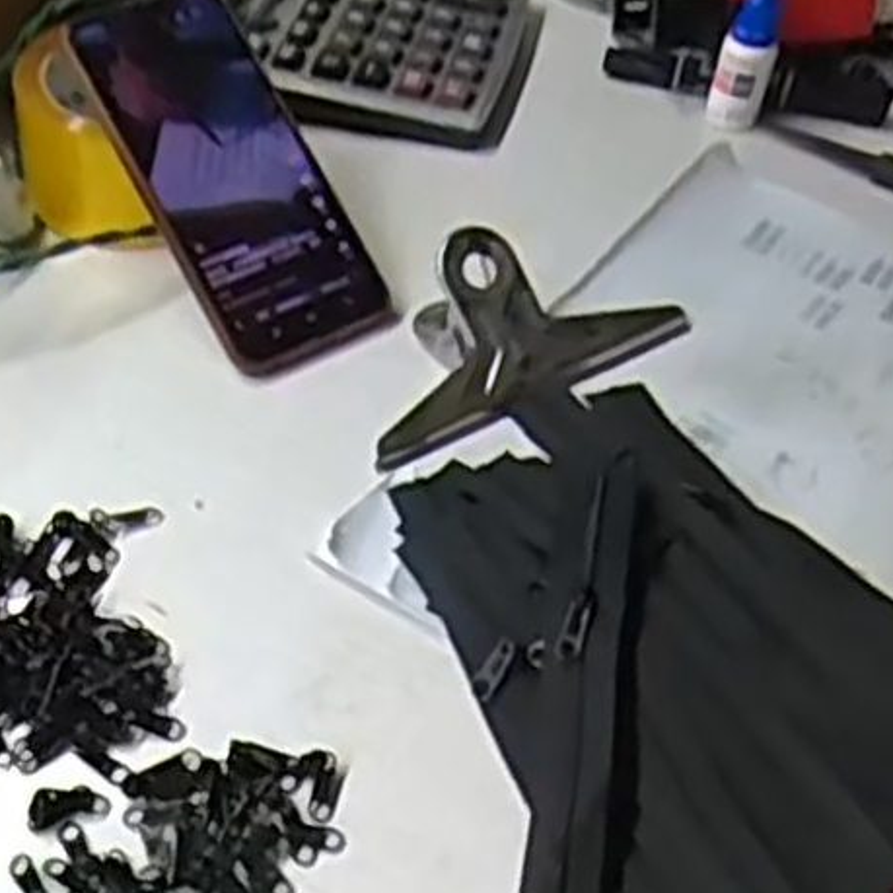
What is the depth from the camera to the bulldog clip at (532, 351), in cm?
51.9
